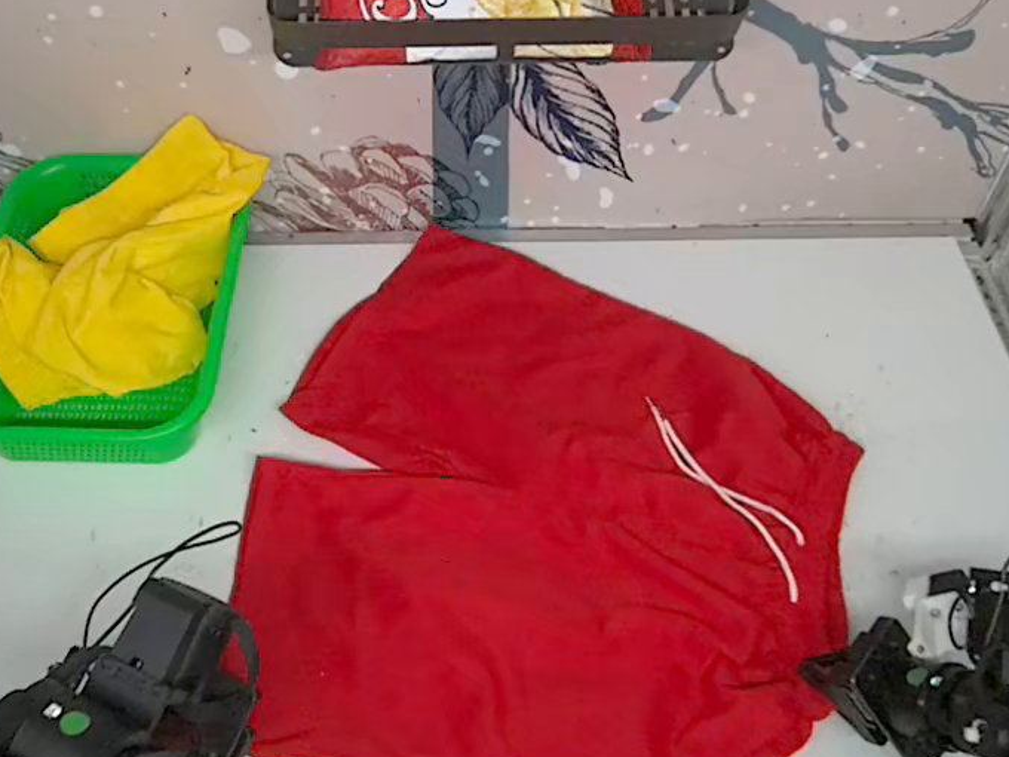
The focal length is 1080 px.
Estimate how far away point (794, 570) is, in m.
0.934
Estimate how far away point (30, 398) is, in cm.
105.3
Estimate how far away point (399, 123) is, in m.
1.169
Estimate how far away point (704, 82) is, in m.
1.136
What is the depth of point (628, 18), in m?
0.921
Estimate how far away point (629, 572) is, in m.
0.947
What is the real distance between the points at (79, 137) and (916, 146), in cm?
91.4
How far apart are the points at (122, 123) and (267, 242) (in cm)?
21.2
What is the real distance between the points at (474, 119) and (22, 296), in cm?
49.9
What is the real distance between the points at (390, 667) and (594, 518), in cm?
22.3
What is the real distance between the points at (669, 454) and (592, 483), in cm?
9.5
